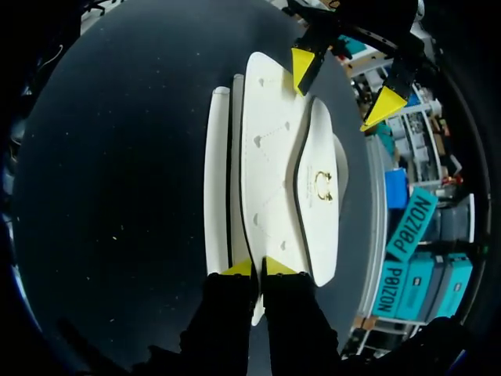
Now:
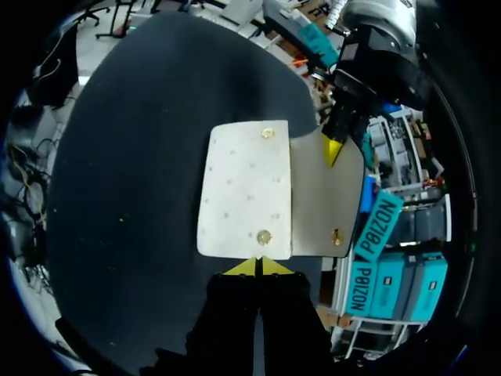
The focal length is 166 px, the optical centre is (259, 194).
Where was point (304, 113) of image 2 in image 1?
[348, 97]
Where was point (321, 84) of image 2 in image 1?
hidden
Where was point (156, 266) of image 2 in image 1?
[192, 313]
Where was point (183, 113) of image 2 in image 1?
[228, 65]
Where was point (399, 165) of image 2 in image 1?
[419, 160]
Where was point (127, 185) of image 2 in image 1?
[127, 169]
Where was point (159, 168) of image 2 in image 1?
[191, 139]
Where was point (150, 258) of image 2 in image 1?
[180, 302]
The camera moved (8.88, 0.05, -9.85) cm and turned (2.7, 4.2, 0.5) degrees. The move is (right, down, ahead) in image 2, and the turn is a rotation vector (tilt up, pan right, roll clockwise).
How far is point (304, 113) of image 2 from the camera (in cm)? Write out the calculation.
Same point in image 1: (348, 97)
Lens distortion: too large to triangulate
Depth by eye ≈ 53.9 cm
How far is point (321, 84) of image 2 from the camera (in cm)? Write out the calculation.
Same point in image 1: hidden, so can't triangulate
Depth by eye ≈ 260.2 cm
